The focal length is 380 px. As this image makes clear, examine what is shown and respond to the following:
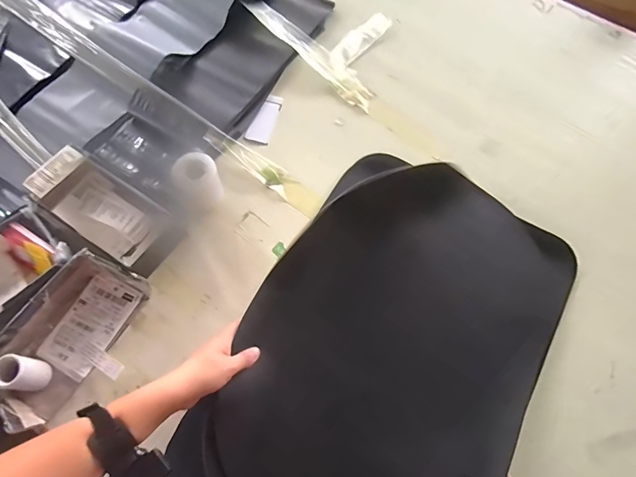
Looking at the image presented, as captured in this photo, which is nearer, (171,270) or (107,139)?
(171,270)

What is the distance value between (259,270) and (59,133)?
1.382 feet

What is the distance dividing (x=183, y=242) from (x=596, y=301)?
62.4 centimetres

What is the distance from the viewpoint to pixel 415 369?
0.710 m

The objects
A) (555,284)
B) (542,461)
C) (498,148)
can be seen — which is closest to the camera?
(542,461)

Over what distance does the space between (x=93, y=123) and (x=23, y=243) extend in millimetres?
241

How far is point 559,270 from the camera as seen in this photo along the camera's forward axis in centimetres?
62.8

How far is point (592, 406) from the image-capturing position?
531 mm

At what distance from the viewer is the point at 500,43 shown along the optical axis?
813mm

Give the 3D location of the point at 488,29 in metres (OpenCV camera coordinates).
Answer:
(0.339, -0.414, 0.831)

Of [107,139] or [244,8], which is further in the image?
[244,8]

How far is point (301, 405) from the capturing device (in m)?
0.428

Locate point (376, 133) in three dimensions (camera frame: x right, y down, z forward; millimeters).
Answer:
(100, -181, 701)

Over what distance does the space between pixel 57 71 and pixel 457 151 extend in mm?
729

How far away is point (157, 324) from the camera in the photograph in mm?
536

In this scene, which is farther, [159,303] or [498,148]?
[498,148]

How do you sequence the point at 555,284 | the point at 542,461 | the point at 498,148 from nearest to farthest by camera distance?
the point at 542,461 < the point at 555,284 < the point at 498,148

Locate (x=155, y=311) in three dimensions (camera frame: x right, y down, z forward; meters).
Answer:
(-0.243, 0.110, 0.543)

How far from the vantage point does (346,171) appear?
0.660 metres

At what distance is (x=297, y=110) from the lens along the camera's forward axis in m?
0.714

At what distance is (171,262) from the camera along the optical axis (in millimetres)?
570

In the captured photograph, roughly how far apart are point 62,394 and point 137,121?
0.456m

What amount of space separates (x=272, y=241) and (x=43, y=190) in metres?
0.346
